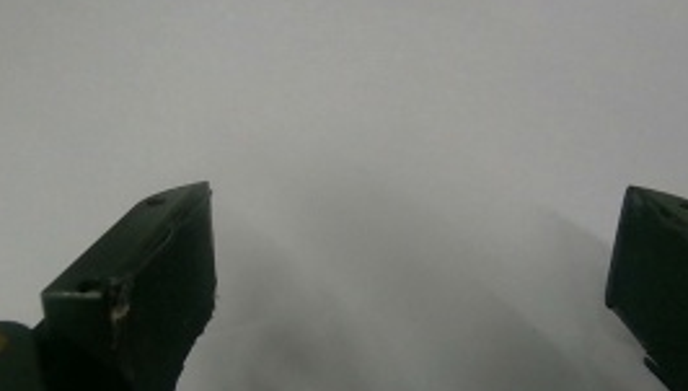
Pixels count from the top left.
**From the camera's point of view, which is nearer: point (412, 236) or point (236, 110)?**
Point (412, 236).

**From the camera's point of view, which is nearer: point (482, 273) or point (143, 55)?**
Point (482, 273).

**Depth of point (523, 366) from the viewer?**
4.7 inches.

**Quick one: depth of point (236, 309)?**
5.1 inches.

**How far back from the lens is point (596, 283)?**
5.1 inches.

